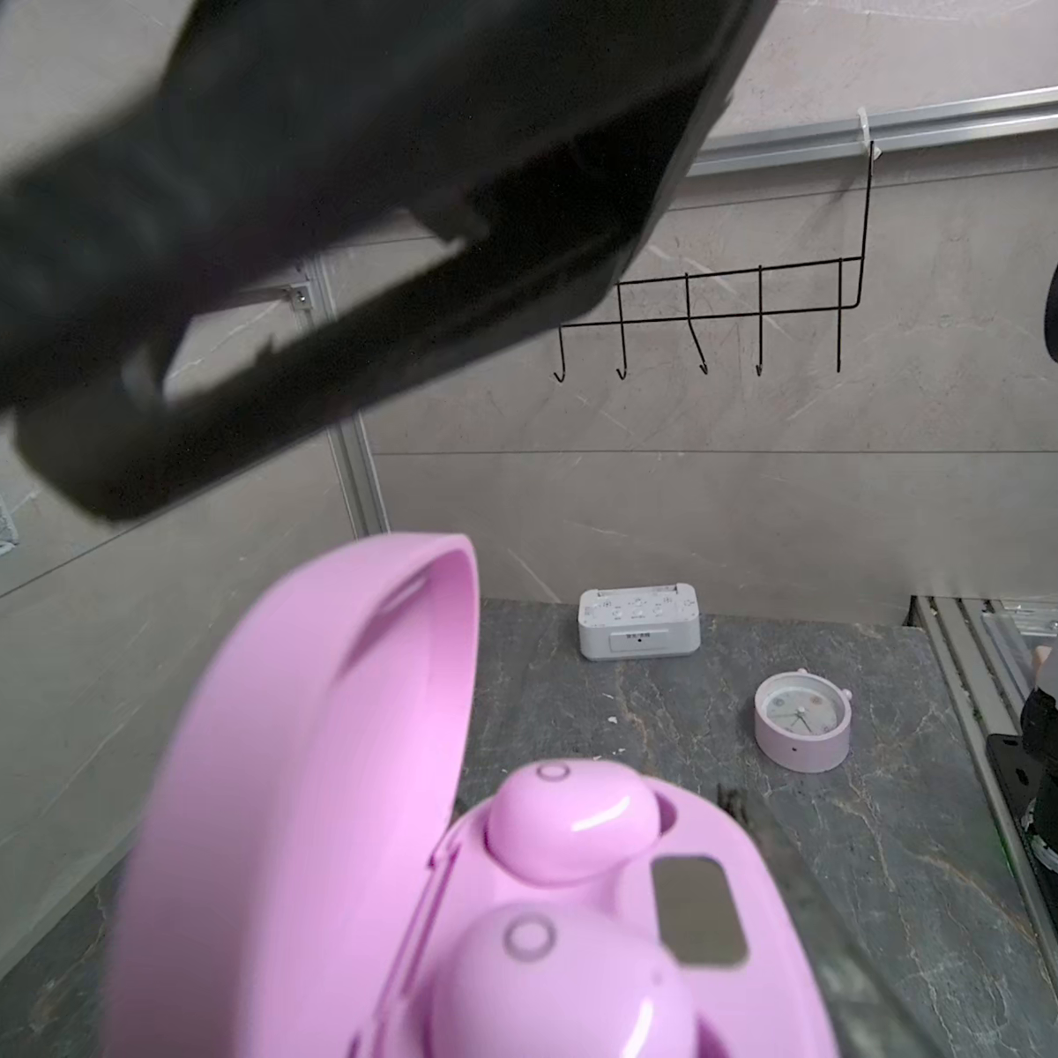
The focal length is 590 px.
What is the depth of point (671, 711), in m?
0.597
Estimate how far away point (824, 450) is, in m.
0.692
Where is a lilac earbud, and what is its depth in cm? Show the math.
Location: (544, 817)
Edge pixels: (486, 826), (658, 818)
Apparent size = sqrt((658 - 486)^2 + (826 - 818)^2) = 172 px
Real size ≈ 2.0 cm
Depth = focal length * real size / apparent size = 590 * 2.0 / 172 = 6.9 cm
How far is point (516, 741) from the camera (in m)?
0.581
